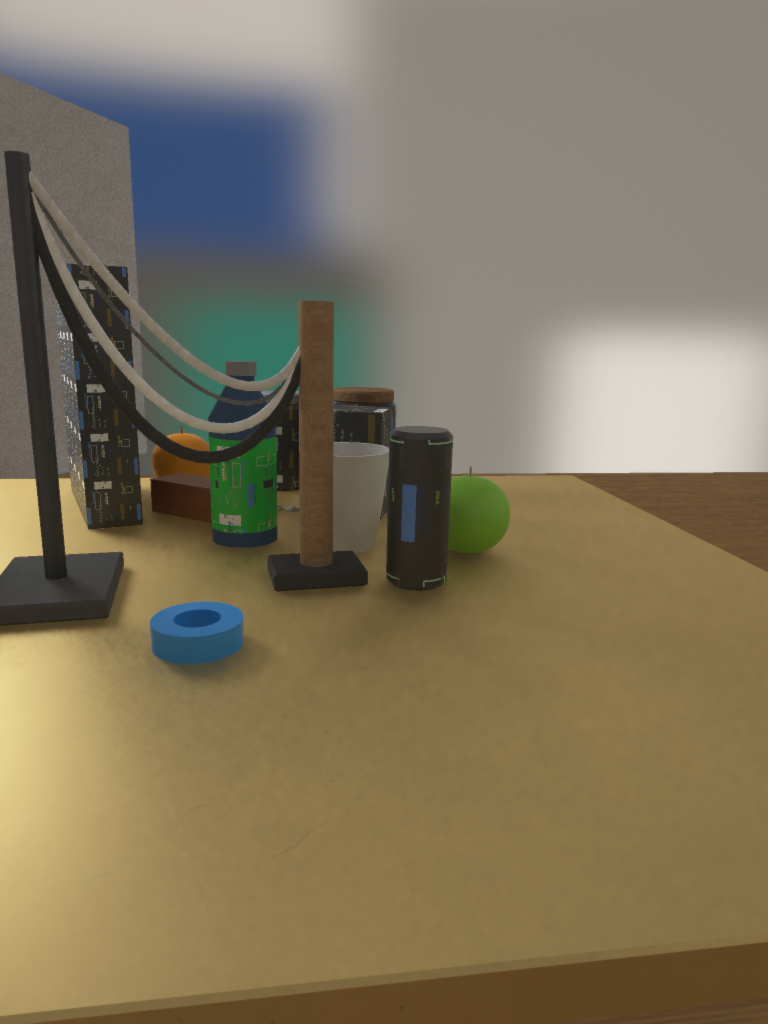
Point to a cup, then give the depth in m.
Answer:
[358,494], 0.686 m

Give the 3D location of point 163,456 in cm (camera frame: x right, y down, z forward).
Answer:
(-28.3, -7.1, 92.1)

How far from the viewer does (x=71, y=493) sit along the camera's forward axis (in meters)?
0.928

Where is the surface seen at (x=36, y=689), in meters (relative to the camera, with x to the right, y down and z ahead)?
(-0.208, 0.106, 0.430)

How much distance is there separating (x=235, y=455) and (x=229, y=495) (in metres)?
0.125

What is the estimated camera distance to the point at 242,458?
0.695m

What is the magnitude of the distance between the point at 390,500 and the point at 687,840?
13.79 inches

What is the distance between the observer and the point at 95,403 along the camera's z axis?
74.0 cm

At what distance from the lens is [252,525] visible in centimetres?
71.4

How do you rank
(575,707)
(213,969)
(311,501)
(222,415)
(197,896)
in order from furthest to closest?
1. (222,415)
2. (311,501)
3. (575,707)
4. (197,896)
5. (213,969)

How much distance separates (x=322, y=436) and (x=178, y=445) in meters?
0.115

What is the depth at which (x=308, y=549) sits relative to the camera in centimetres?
61.5

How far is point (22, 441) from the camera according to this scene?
4774mm

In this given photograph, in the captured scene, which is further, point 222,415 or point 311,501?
point 222,415

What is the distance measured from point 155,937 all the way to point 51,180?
5549mm

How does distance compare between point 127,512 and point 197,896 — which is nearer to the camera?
point 197,896

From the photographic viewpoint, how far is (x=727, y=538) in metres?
3.875

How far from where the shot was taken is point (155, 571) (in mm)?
642

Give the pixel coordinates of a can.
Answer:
(418, 506)
